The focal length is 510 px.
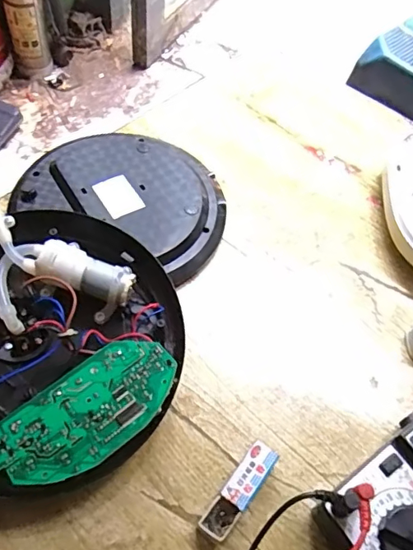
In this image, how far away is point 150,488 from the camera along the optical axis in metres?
0.38

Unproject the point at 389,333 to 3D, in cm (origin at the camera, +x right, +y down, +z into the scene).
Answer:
(16.8, 5.4, 47.2)

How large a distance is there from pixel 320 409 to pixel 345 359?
0.180ft

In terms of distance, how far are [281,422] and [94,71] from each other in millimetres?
1217

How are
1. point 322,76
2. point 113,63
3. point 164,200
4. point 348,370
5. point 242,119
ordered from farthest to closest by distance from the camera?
point 322,76
point 113,63
point 242,119
point 164,200
point 348,370

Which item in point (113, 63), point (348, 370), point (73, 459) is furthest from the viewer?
point (113, 63)

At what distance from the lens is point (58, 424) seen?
35.6cm

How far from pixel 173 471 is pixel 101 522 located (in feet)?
0.20

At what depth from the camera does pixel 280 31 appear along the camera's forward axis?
2086 millimetres

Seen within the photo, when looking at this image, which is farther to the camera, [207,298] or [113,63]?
[113,63]

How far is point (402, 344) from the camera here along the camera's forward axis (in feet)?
1.53

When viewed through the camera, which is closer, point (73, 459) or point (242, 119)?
point (73, 459)

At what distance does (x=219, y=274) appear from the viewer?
0.49m

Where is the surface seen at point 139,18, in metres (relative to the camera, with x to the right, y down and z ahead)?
(-0.174, -0.662, 1.292)

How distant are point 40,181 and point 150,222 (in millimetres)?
129

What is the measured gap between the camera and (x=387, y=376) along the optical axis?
1.466 feet

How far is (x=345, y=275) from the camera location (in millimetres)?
503

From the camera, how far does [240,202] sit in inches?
21.61

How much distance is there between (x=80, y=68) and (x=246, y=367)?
1180mm

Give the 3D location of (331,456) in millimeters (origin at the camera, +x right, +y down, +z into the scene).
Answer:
(97, 142, 401)

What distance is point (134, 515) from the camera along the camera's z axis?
364mm

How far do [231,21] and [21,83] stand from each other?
0.85 meters
